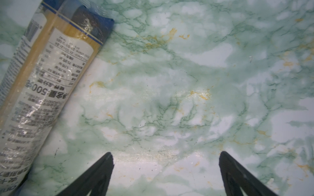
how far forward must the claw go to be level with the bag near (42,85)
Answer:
2.0 inches
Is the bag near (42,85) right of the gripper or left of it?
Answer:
Left
